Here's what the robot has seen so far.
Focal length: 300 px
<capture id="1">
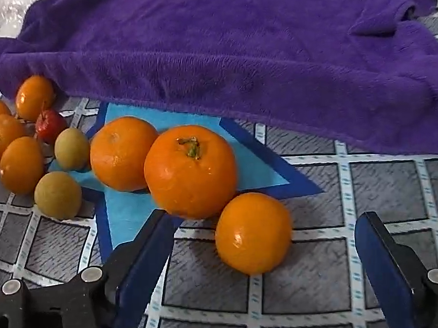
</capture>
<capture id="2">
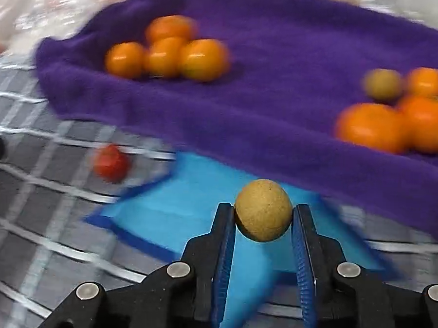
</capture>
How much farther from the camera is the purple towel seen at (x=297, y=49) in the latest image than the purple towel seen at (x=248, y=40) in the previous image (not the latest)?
6.2 cm.
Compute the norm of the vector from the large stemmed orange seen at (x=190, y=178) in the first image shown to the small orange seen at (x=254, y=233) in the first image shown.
3.4 cm.
